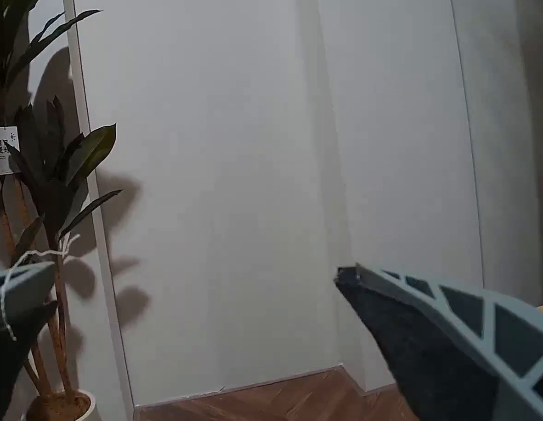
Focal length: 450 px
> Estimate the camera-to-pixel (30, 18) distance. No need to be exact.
Approx. 1.2m
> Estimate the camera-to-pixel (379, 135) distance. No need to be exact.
Approx. 1.5m
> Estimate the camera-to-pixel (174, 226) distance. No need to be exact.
Approx. 1.6m
